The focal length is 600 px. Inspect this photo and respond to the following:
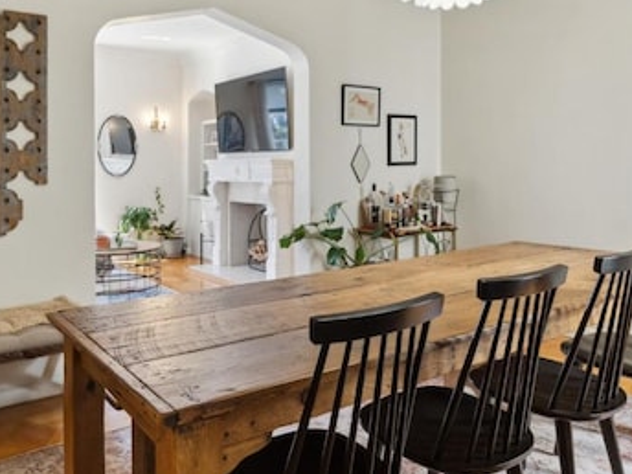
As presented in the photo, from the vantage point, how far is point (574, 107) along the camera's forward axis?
430 centimetres

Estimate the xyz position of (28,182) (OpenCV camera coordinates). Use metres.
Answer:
(-1.53, -0.29, 3.07)

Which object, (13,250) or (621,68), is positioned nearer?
(13,250)

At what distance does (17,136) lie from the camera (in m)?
3.01

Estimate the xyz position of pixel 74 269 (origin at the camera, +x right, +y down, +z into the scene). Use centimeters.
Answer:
(-137, 18, 330)

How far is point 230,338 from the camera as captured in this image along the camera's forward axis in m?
1.65

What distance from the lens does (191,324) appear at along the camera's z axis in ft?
5.86

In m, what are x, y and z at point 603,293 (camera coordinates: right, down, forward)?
(1.08, 0.21, 2.37)

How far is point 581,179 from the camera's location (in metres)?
4.31

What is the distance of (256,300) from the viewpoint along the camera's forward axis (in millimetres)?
2094

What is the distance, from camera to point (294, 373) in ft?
4.55

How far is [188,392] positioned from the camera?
127cm

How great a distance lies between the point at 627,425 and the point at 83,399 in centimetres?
253

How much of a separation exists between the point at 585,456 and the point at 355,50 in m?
3.09

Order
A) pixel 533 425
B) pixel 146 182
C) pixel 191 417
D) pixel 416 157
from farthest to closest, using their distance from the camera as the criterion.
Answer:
1. pixel 146 182
2. pixel 416 157
3. pixel 533 425
4. pixel 191 417

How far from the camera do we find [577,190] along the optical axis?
434 cm

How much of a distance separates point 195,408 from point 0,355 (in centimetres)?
182

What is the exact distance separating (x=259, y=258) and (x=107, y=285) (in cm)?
187

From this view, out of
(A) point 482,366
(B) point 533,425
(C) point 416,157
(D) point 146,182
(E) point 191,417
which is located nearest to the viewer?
(E) point 191,417

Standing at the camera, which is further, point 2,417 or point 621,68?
point 621,68

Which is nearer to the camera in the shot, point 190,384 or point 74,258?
point 190,384

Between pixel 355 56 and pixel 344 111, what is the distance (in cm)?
44

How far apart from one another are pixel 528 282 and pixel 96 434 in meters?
1.30
